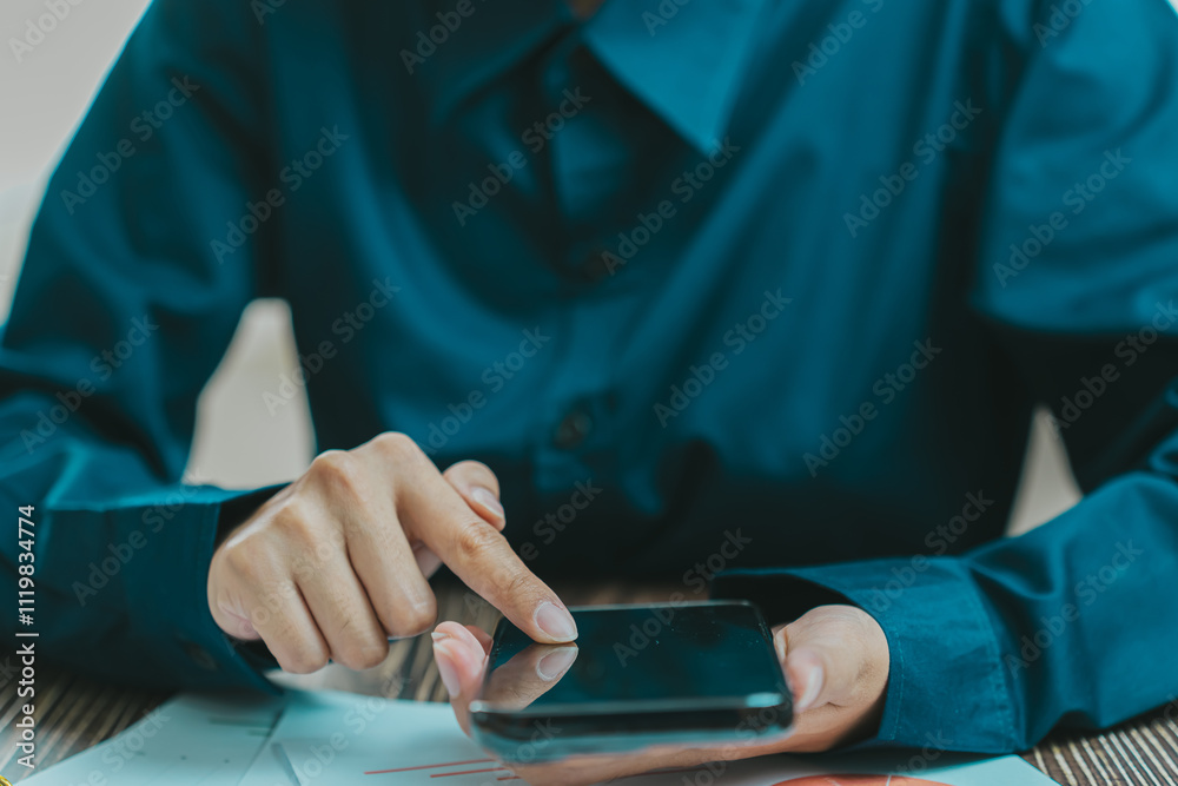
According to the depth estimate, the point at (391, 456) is 458 mm from the camera.
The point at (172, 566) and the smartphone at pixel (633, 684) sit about 178 mm from each other.
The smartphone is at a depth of 372 mm.
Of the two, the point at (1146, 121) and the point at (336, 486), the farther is the point at (1146, 121).
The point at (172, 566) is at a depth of 470 mm.
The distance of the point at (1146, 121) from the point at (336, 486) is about 327 mm.
